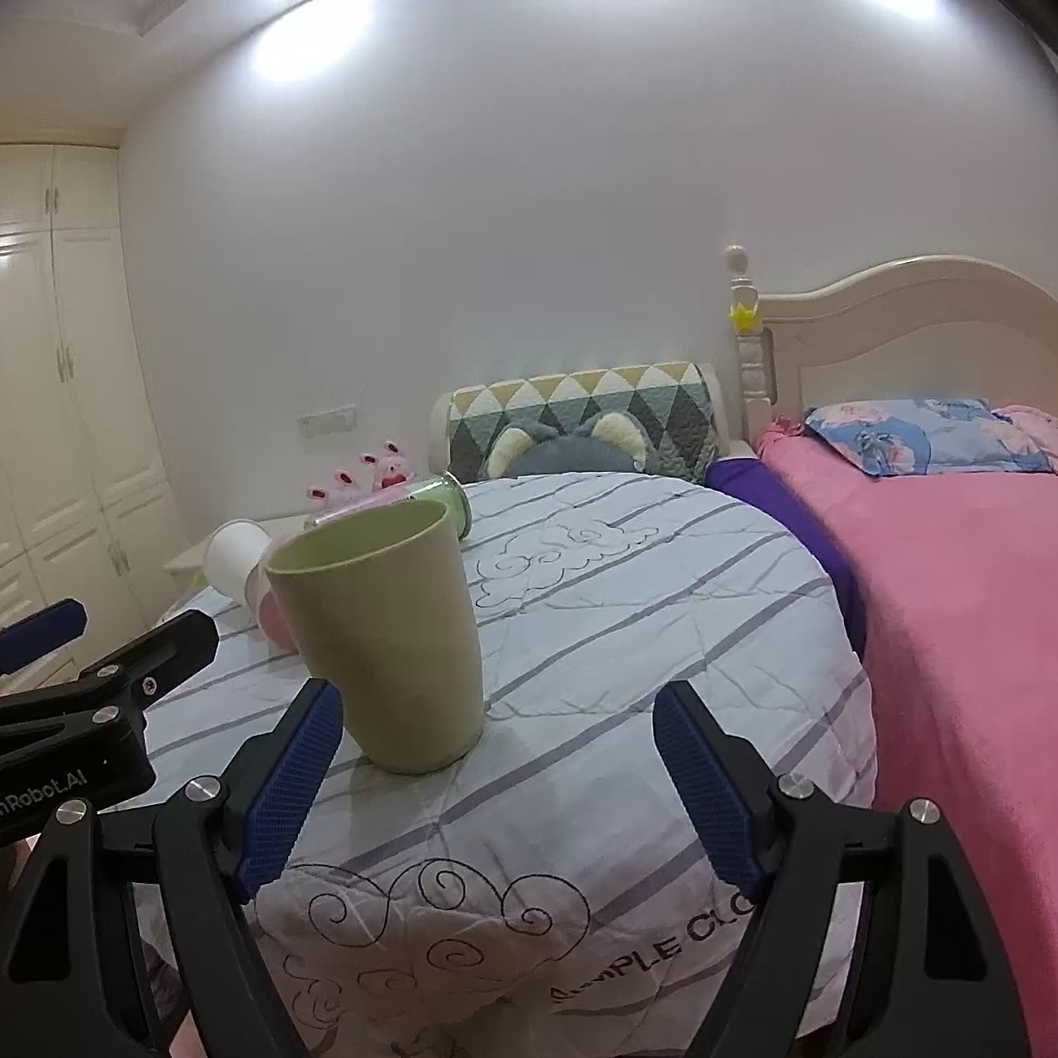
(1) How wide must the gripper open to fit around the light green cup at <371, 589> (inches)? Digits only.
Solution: 3
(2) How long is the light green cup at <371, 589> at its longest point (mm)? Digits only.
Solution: 118
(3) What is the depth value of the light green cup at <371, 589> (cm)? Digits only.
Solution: 16
